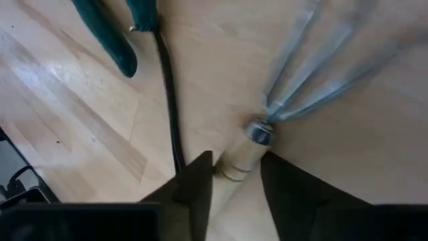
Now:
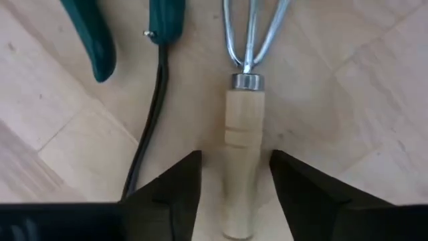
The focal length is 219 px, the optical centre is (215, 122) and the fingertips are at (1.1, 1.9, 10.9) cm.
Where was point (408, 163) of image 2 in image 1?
out of view
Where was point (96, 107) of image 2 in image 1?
[144, 99]
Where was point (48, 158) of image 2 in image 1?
[134, 144]
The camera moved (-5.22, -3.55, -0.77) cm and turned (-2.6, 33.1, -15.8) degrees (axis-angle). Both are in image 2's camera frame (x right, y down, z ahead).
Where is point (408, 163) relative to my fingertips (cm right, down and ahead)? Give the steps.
Same point in image 1: out of view, so can't triangulate
Depth ≈ 10.3 cm
Right of the camera = (x − centre x) × depth ÷ focal length = (408 − 215) × 10.3 ÷ 219 = 9.1 cm
Down from the camera = (y − centre y) × depth ÷ focal length = (163 − 122) × 10.3 ÷ 219 = 1.9 cm
Offset = (right, down, depth) − fingertips = (9.1, 1.9, 10.3) − (1.1, 1.9, 10.9) = (8.0, 0.0, -0.6) cm
Between the fingers? no
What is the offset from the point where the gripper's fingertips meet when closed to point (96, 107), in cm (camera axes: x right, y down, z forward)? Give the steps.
Same point in image 1: (144, 99)
Lens distortion: small
Without the rotation = (144, 99) rotated by (2.6, -33.1, 15.8) degrees = (-37, 23)
Disparity in x = -37 − 96 = -133 px
Pixels from centre = -37 − 215 = -252 px
Depth = (focal length × move right − pixels from centre × move ahead) ÷ disparity = (219 × (-5.22) − (-252) × (-0.77)) ÷ (-133) = (-1143.18 − 194.04) ÷ (-133) = -1337.22 ÷ (-133) = 10.1 cm
Right of the camera = (x − centre x) × depth ÷ focal length = (96 − 215) × 10.1 ÷ 219 = -5.5 cm
Down from the camera = (y − centre y) × depth ÷ focal length = (107 − 122) × 10.1 ÷ 219 = -0.7 cm
Offset = (right, down, depth) − fingertips = (-5.5, -0.7, 10.1) − (1.1, 1.9, 10.9) = (-6.6, -2.6, -0.8) cm
Between the fingers? no
